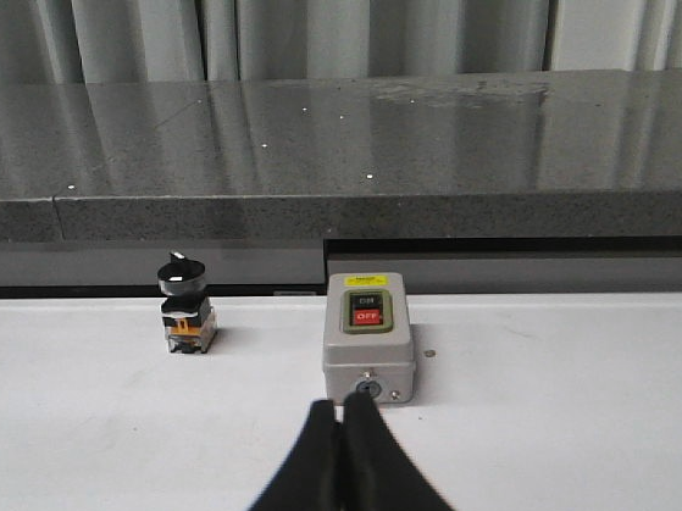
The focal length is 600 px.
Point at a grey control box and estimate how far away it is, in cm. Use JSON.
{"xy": [369, 342], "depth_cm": 37.7}
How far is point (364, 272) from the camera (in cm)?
53.0
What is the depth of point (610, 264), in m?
0.511
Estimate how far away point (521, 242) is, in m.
0.510
